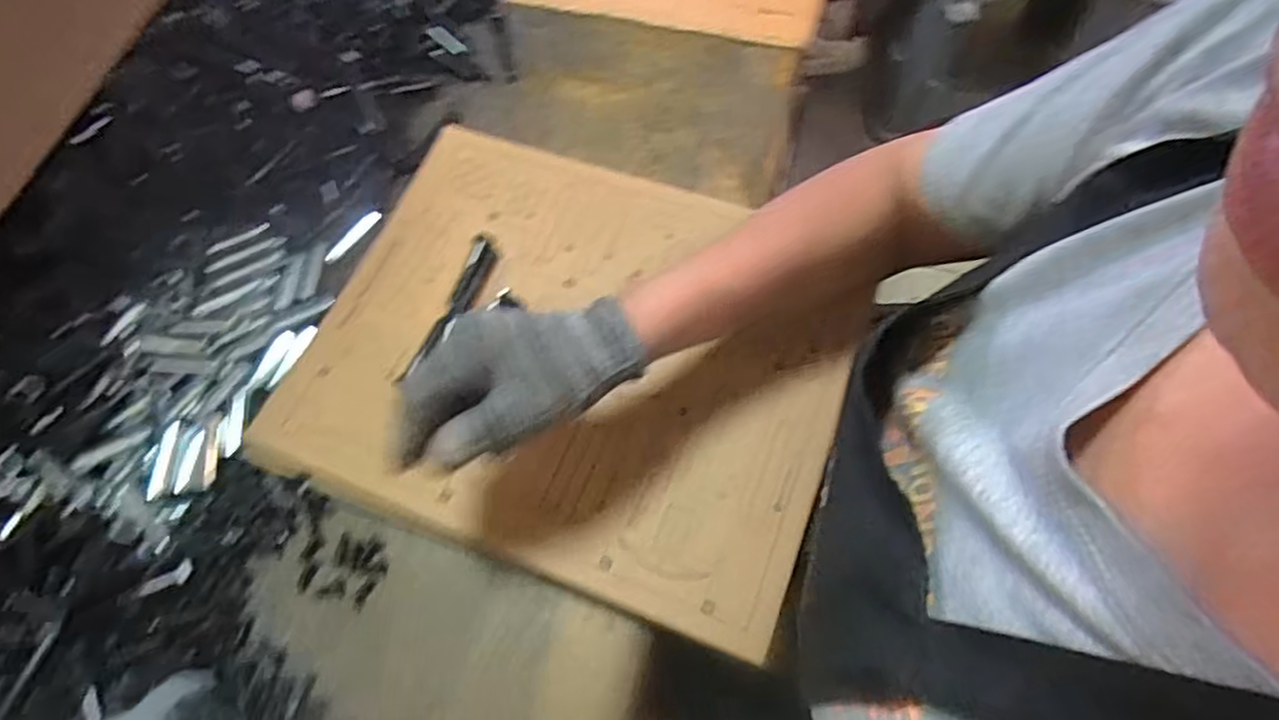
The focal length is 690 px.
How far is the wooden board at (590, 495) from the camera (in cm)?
48.1
